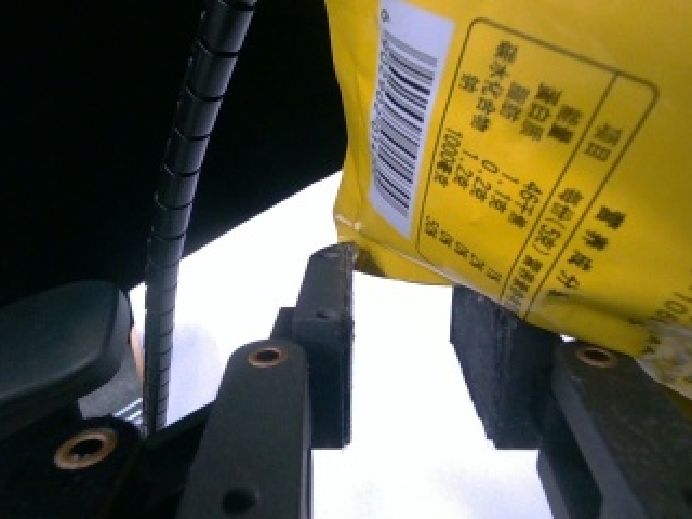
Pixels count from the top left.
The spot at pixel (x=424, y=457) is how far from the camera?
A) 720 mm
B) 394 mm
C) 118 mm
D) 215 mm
D
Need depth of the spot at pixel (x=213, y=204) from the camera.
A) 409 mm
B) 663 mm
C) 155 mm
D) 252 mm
A
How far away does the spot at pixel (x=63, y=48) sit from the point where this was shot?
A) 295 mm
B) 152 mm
A
